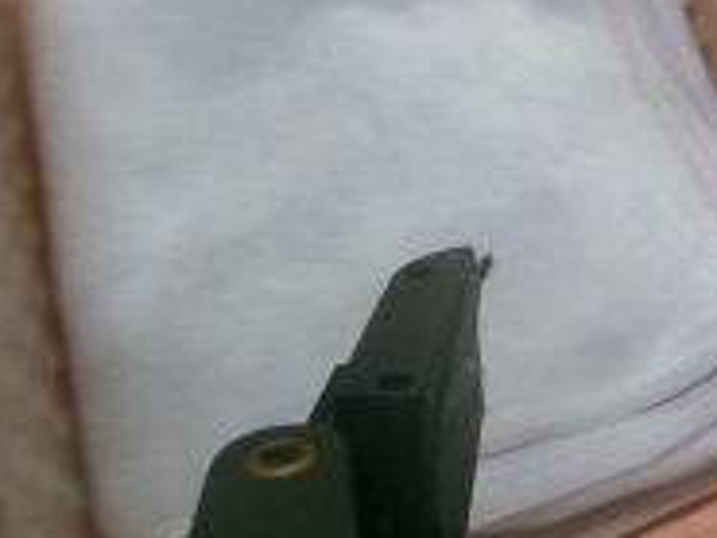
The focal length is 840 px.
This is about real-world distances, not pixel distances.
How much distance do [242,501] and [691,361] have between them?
0.471 feet

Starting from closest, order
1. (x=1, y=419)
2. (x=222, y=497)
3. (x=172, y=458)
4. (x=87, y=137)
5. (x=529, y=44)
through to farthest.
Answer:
(x=222, y=497), (x=1, y=419), (x=172, y=458), (x=87, y=137), (x=529, y=44)

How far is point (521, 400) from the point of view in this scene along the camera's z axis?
0.589 ft

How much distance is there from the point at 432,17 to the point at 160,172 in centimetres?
8.4

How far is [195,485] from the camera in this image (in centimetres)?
17.4

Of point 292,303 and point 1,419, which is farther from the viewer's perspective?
point 292,303

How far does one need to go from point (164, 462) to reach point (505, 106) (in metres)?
0.118

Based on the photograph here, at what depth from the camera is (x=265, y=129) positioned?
0.675ft

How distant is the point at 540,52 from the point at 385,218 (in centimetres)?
7.4

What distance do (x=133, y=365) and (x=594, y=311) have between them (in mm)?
99

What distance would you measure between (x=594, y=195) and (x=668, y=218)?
2.0cm

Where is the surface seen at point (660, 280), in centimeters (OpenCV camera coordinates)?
(7.3, 0.3, 19.3)

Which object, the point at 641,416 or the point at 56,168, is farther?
the point at 56,168

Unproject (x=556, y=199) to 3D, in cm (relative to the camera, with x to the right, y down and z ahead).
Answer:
(4.9, -1.7, 20.3)

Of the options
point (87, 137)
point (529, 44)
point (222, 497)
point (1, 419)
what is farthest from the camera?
point (529, 44)

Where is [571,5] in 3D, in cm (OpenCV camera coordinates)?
(6.2, -7.8, 24.0)

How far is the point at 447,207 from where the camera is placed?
201 millimetres

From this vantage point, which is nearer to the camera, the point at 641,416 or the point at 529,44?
the point at 641,416

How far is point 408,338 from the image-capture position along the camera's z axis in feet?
0.273

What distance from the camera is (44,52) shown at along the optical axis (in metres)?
0.214

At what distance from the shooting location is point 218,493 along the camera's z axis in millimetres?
69

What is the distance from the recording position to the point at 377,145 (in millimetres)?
208

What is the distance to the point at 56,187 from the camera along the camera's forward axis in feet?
0.666
